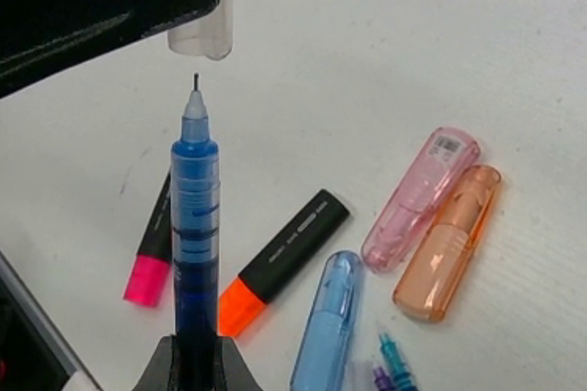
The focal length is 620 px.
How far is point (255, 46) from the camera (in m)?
0.443
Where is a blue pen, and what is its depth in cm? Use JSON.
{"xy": [196, 152], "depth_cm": 11.4}
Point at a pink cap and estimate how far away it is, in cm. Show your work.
Pixel: (147, 279)
Edge pixels: (140, 303), (154, 259)
Size in the image = √((154 − 140)² + (303 − 259)²) = 46 px
Actual size ≈ 3.2 cm
Distance = focal length × actual size ÷ size in the image = 620 × 3.2 ÷ 46 = 43.1 cm
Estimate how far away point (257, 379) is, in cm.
36.0
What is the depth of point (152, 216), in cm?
43.1
